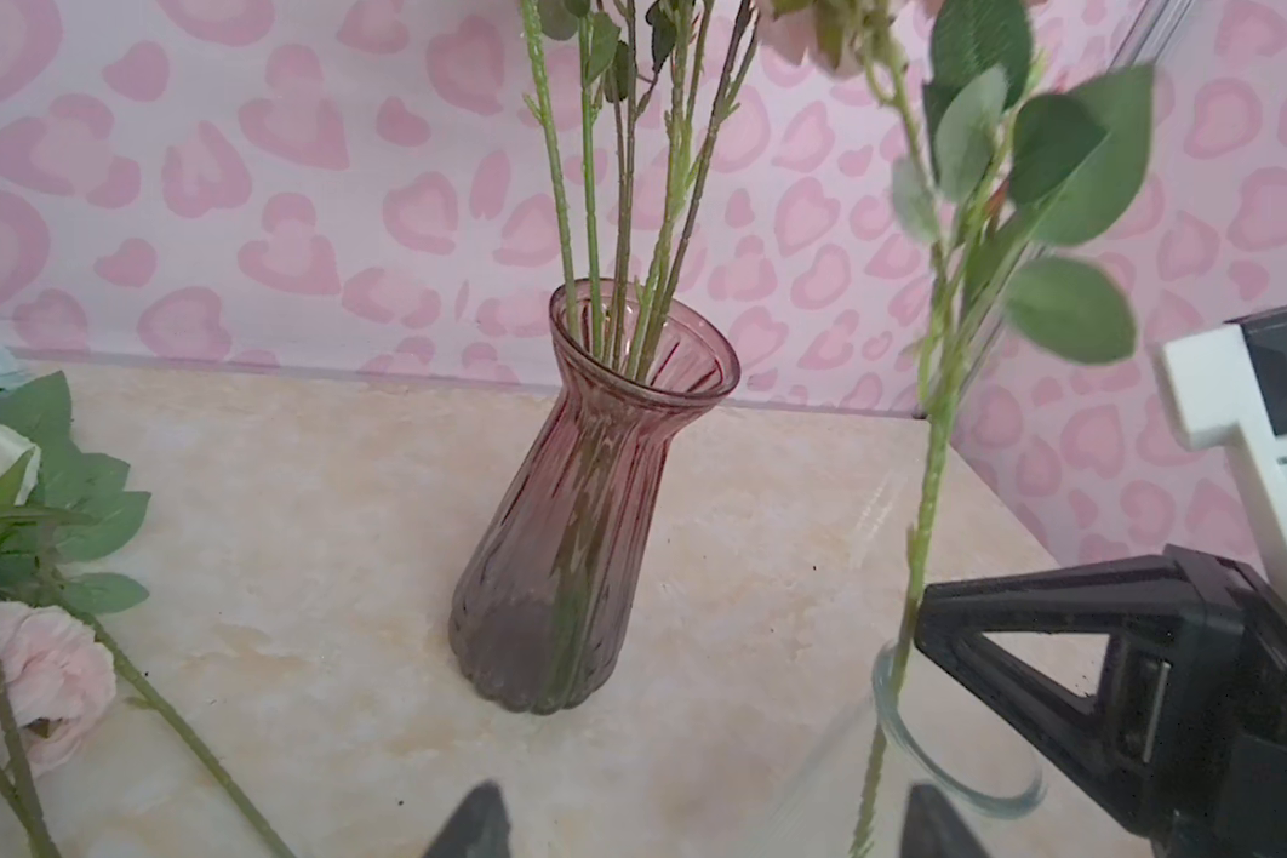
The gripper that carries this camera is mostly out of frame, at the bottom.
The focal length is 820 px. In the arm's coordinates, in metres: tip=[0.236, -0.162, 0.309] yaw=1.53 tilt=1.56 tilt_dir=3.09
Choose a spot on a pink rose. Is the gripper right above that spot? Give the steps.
Pink rose: at (53, 661)
Spot straight below the gripper: below the image
Offset right in the image ~ -0.185 m
Offset up in the image ~ 0.199 m
Image right, in the arm's axes = (cos(yaw), sin(yaw)) = (cos(1.53), sin(1.53)) = (0.041, 0.999)
Image up, in the arm's axes = (-sin(yaw), cos(yaw)) = (-0.999, 0.041)
Move = offset right * image right + offset up * image up = -0.185 * (0.041, 0.999) + 0.199 * (-0.999, 0.041) = (-0.206, -0.177) m
New position = tip + move = (0.236, -0.162) + (-0.206, -0.177) = (0.030, -0.339) m
Length of the move = sqrt((-0.206)**2 + (-0.177)**2) = 0.272 m
Lined up (within 0.02 m)? 0.272 >= 0.02, so no
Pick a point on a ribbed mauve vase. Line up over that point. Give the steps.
Ribbed mauve vase: at (547, 585)
Spot straight below the gripper: below the image
Offset right in the image ~ 0.006 m
Offset up in the image ~ 0.263 m
Image right, in the arm's axes = (cos(yaw), sin(yaw)) = (cos(1.53), sin(1.53)) = (0.041, 0.999)
Image up, in the arm's axes = (-sin(yaw), cos(yaw)) = (-0.999, 0.041)
Move = offset right * image right + offset up * image up = 0.006 * (0.041, 0.999) + 0.263 * (-0.999, 0.041) = (-0.262, 0.017) m
New position = tip + move = (0.236, -0.162) + (-0.262, 0.017) = (-0.026, -0.145) m
Length of the move = sqrt((-0.262)**2 + 0.017**2) = 0.263 m
Lined up to begin with (within 0.02 m)? 0.263 >= 0.02, so no
